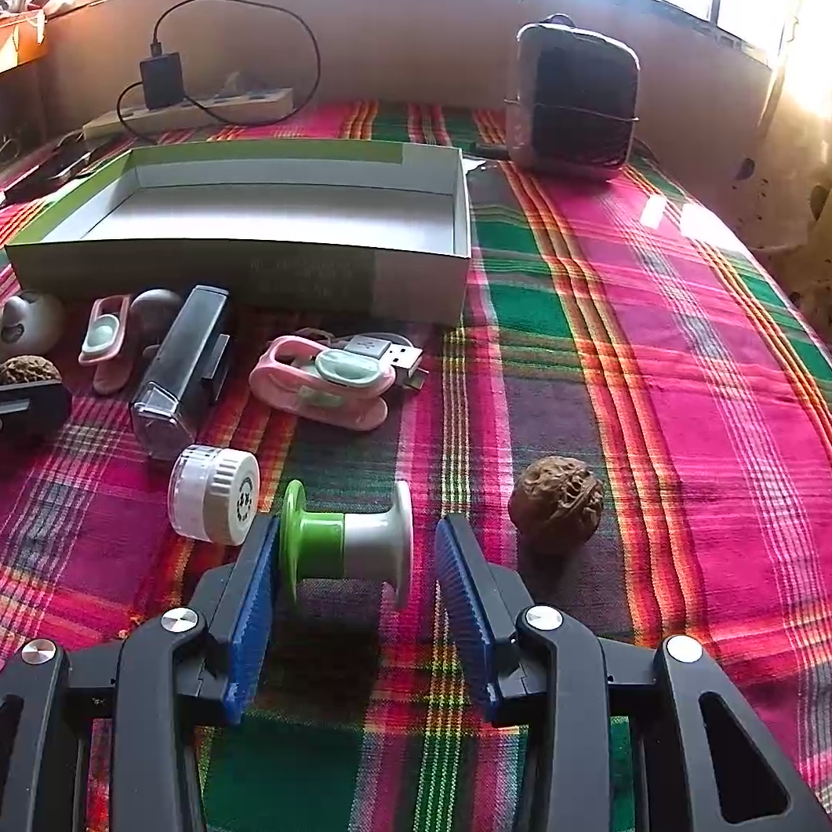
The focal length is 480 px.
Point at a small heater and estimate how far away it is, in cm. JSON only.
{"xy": [575, 108], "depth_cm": 29.7}
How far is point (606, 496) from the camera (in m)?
0.147
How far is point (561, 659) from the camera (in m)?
0.062
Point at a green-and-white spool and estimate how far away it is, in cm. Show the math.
Pixel: (347, 543)
Edge pixels: (279, 542), (412, 544)
Size in the image = √((412 - 279)² + (544 - 542)²) = 133 px
Physical size ≈ 3.0 cm
Distance = focal length × physical size / size in the image = 480 × 3.0 / 133 = 10.8 cm
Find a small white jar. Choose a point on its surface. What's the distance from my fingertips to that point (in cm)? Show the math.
Where the fingertips would meet: at (359, 539), depth ≈ 12.9 cm
Small white jar: at (213, 496), depth ≈ 11.9 cm
Forward = object depth - fingertip depth = 11.9 - 12.9 = -1.0 cm
Right of the fingertips ≈ -3.8 cm
Down from the fingertips ≈ -1.3 cm
Distance = √(forward² + right² + down²) = √((-1.0)² + (-3.8)² + (-1.3)²) = 4.1 cm
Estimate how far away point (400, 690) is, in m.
0.108
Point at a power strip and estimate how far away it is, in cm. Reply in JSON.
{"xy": [191, 114], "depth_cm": 44.6}
